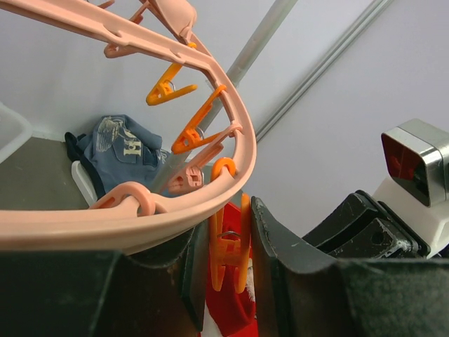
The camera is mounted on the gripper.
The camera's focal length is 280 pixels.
**gripper has to go right for the white basket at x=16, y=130?**
no

**what's the side-to-side gap from the fingers to the orange clip peg at x=189, y=140
In cm, please. Positive means right.**
-3.0

**Going 4 cm along the direction the fingers point: short of the orange clip peg at x=189, y=140 still?**
yes

**How far back from the lens is the white basket? In cm, please.**
42.1

